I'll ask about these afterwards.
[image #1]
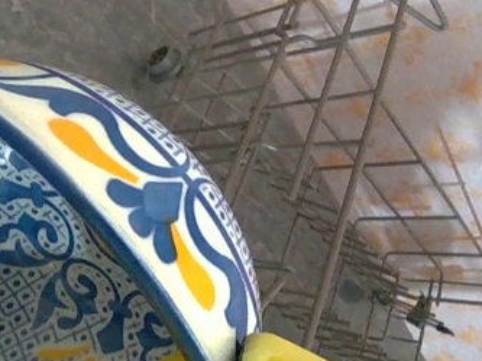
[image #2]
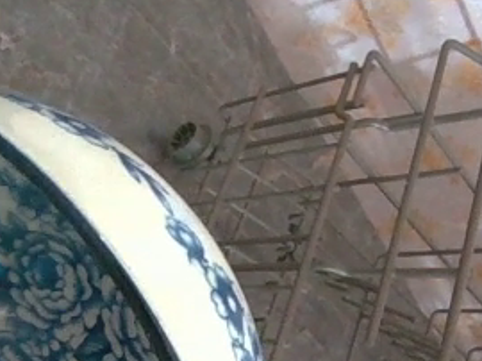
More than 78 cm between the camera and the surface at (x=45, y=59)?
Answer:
no
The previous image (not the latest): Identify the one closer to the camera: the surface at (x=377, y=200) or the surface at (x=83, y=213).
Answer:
surface at (x=83, y=213)
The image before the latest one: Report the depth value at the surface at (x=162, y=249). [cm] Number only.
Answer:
8
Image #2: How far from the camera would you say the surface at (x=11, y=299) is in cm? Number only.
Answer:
15
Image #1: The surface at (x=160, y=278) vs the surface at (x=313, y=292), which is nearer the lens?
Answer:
surface at (x=160, y=278)
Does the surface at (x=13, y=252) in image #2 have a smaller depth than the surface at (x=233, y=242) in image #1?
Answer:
no
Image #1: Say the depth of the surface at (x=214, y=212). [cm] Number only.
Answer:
10
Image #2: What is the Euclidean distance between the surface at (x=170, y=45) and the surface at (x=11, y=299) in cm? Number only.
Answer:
39
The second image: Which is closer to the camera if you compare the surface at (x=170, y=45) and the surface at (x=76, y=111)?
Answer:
surface at (x=76, y=111)
